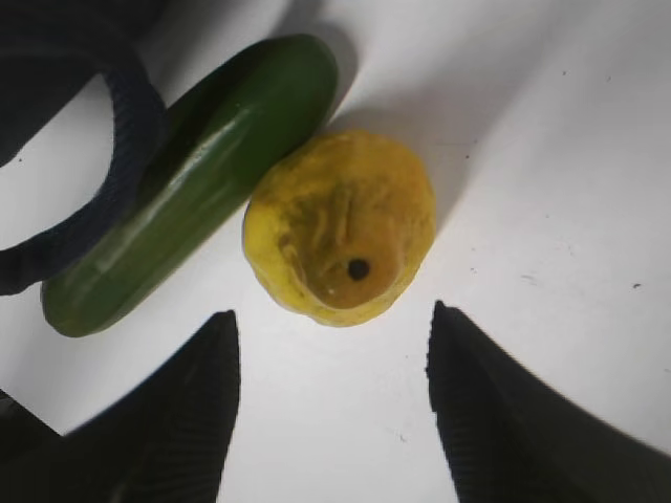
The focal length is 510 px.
find the forward offset of the cucumber near x=193, y=178 from the fingertips along the tool axis
Measure in cm. Digits only.
=> 8.5
Operator check: the cucumber near x=193, y=178 left or right of TCP?
=> left
Say whether the pear near x=342, y=224 is less than 1.9 centimetres from the pincer tips. Answer yes or no.
=> No.
Per the end effector's camera, does it need to go up or down to point at the cucumber near x=193, y=178?
=> up
